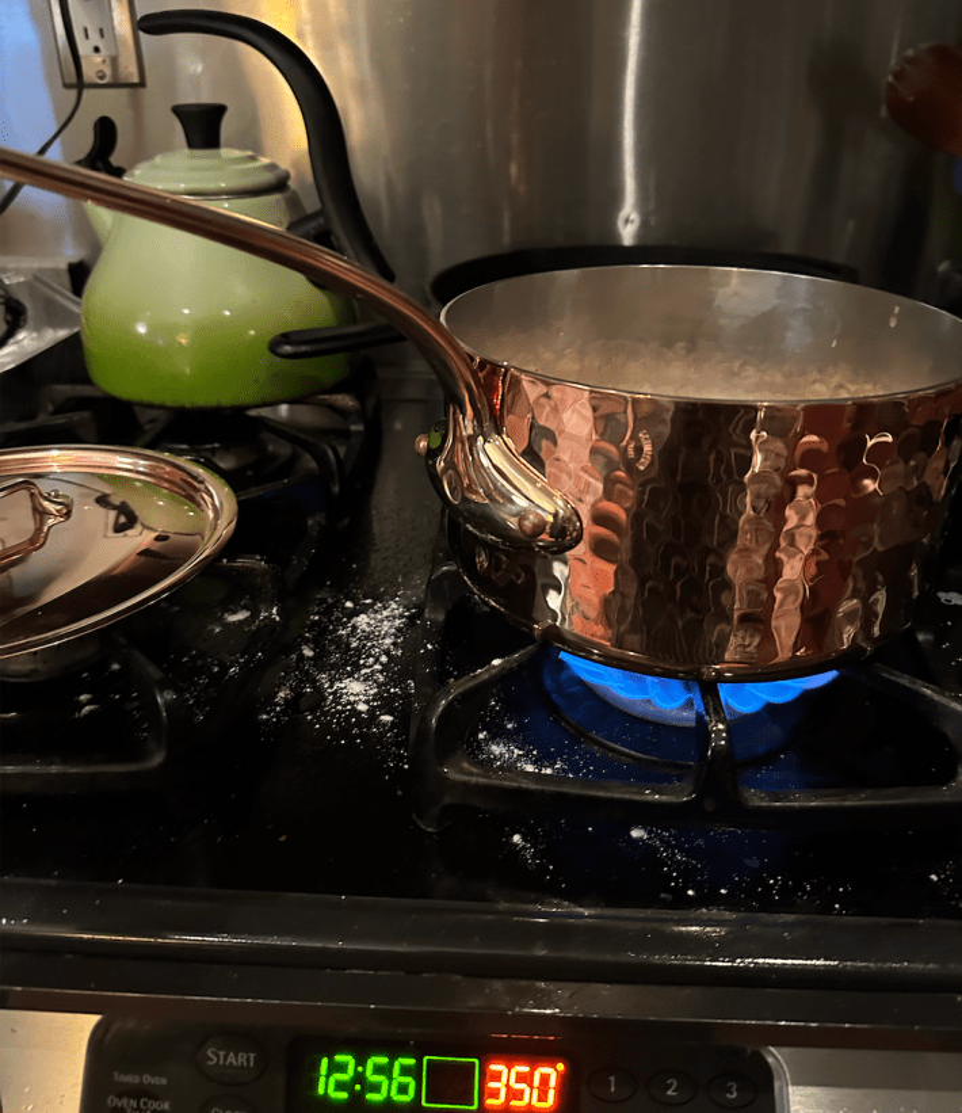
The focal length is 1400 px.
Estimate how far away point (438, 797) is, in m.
0.564
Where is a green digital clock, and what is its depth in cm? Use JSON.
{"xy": [366, 1079], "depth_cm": 52.3}
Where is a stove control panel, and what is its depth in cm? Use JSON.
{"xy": [411, 1071], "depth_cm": 52.1}
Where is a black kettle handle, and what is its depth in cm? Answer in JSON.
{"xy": [313, 122], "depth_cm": 81.2}
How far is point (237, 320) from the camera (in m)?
0.784
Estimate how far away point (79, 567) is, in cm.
62.9
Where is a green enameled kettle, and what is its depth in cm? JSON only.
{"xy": [203, 289], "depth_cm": 78.5}
